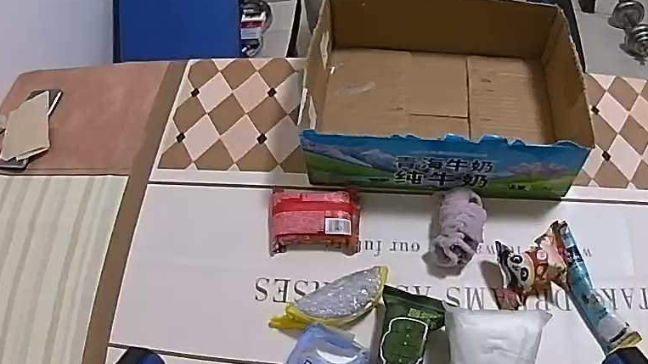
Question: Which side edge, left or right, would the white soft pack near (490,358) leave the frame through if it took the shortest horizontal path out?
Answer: Right.

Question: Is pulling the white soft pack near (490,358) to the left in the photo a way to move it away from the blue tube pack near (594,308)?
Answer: Yes.

